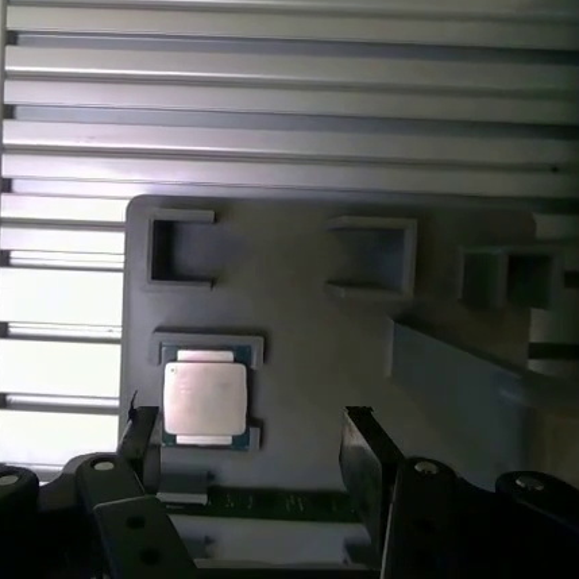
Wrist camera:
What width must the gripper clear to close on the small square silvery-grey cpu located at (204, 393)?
Approximately 42 mm.
